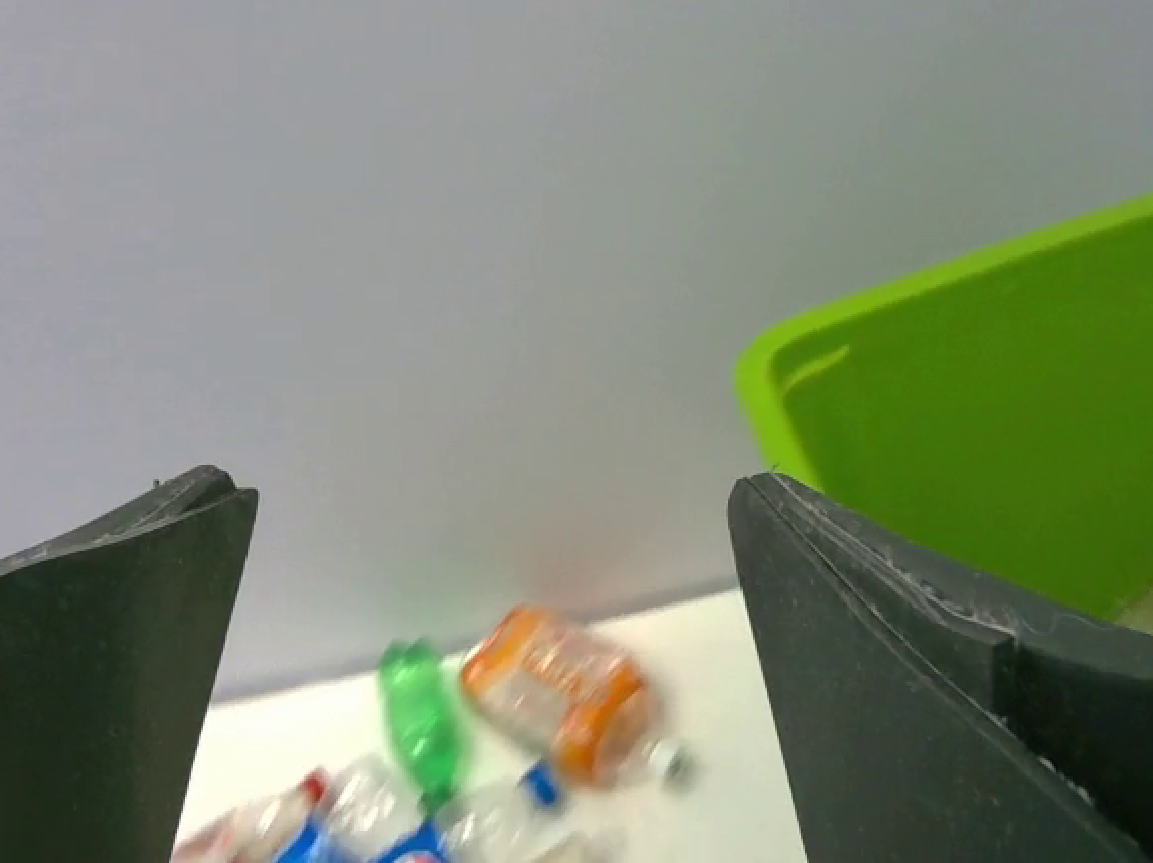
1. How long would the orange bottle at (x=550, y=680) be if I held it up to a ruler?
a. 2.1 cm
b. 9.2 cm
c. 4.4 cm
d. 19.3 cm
d
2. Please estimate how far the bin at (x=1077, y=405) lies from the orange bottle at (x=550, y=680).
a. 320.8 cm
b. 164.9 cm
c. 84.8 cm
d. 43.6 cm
d
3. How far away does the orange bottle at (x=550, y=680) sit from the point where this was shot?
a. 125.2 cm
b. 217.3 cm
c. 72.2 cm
c
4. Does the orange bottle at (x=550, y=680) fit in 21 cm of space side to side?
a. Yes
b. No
a
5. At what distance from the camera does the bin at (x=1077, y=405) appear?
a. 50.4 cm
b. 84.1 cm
a
